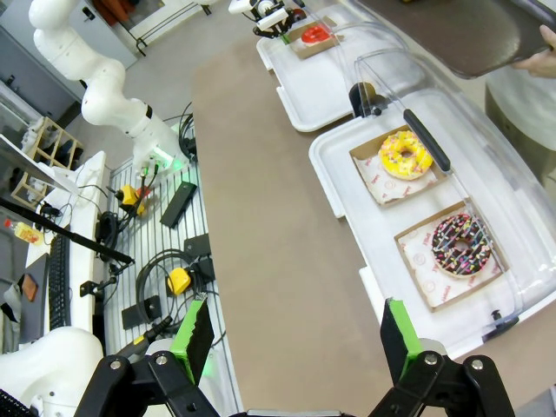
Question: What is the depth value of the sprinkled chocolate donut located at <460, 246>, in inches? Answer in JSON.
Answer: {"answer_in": 15.7}

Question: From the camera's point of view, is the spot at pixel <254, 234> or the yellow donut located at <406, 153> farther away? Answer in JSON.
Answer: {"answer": "spot at pixel <254, 234>"}

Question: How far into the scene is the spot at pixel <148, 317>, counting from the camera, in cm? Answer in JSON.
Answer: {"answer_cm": 78.3}

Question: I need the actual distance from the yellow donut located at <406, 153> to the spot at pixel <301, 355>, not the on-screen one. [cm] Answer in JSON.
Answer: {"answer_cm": 37.9}

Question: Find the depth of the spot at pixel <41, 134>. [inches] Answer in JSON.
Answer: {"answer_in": 84.6}

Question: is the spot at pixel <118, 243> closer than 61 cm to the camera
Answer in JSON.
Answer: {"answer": false}

